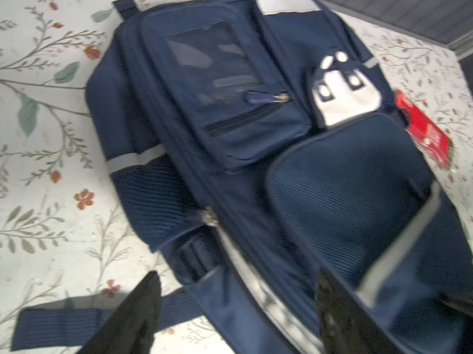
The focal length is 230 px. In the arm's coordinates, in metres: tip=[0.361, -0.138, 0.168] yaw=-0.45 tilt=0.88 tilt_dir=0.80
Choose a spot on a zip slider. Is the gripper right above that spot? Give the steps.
Zip slider: at (255, 97)
Where the gripper would land: (188, 263)
Offset right in the picture: about 0.053 m
Offset up in the picture: about 0.143 m
Picture right, in the arm's axes = (cos(yaw), sin(yaw)) = (cos(-0.45), sin(-0.45)) = (0.900, -0.435)
Picture up, in the arm's axes = (-sin(yaw), cos(yaw)) = (0.435, 0.900)
Move = offset right * picture right + offset up * picture up = 0.053 * (0.900, -0.435) + 0.143 * (0.435, 0.900) = (0.110, 0.106) m
Goal = tip + move = (0.361, -0.138) + (0.110, 0.106) = (0.471, -0.032) m
Distance to move = sqrt(0.110^2 + 0.106^2) = 0.153 m
Lined up (within 0.02 m)? 0.153 >= 0.02, so no
